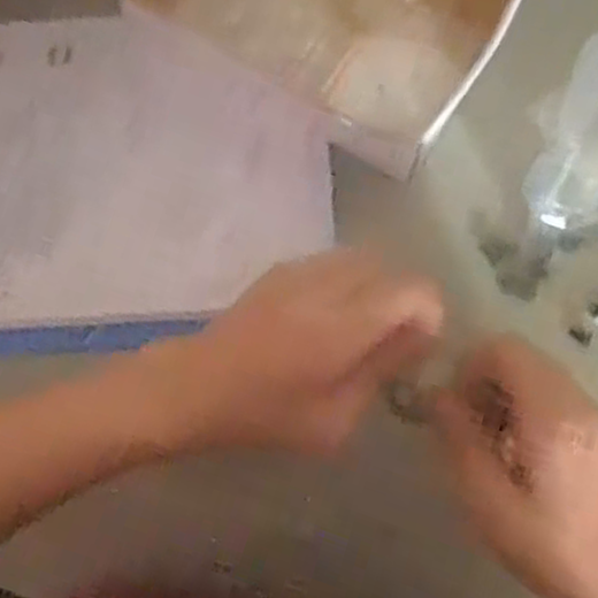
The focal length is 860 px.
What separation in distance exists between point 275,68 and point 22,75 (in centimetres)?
17.3

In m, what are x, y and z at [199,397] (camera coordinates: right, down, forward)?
(-0.048, 0.046, 0.422)

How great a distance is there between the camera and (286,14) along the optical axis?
0.572m

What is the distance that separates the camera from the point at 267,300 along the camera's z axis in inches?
16.67

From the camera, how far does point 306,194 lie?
550 mm

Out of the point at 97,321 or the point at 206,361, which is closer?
the point at 206,361

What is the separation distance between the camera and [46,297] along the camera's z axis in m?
0.547

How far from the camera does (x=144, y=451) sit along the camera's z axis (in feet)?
1.370

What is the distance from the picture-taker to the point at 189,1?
1.871 feet

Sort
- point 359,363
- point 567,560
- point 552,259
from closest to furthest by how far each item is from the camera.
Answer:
1. point 567,560
2. point 359,363
3. point 552,259

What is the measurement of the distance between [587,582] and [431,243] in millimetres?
233

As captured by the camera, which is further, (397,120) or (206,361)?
(397,120)

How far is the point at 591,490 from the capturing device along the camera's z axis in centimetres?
37.8

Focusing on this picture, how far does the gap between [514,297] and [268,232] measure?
0.525ft

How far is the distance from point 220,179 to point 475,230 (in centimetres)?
16.7

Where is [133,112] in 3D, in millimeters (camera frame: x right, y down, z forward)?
(-110, -124, 556)

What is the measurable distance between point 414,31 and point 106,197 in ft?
0.769

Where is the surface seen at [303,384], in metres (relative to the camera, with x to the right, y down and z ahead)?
(0.002, 0.039, 0.417)

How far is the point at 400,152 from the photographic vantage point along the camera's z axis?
546 millimetres

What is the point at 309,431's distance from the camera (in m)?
0.416

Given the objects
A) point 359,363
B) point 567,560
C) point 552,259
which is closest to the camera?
point 567,560

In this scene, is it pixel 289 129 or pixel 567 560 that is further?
pixel 289 129

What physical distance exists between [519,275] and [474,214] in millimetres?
47
